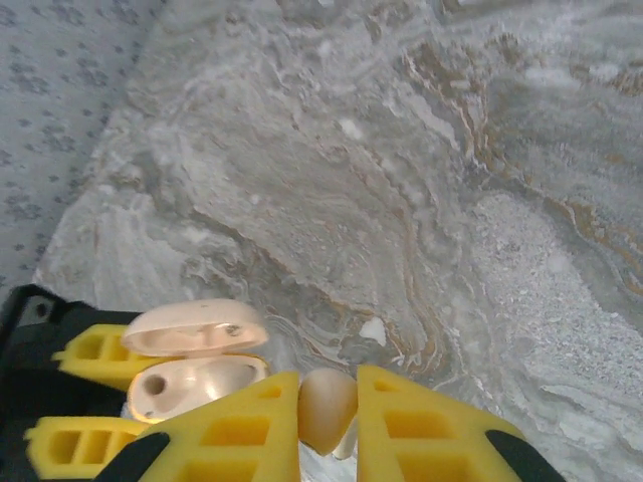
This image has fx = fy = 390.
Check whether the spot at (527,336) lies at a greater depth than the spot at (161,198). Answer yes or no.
no

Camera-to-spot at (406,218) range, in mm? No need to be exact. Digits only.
299

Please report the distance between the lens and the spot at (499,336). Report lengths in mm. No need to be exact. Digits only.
243

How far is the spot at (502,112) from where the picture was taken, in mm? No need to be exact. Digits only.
286

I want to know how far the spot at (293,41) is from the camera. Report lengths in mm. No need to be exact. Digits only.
431

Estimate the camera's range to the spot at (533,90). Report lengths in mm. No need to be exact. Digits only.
279

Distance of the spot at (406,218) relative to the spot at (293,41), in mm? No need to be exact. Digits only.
261

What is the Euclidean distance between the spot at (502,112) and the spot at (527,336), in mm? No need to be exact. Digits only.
160

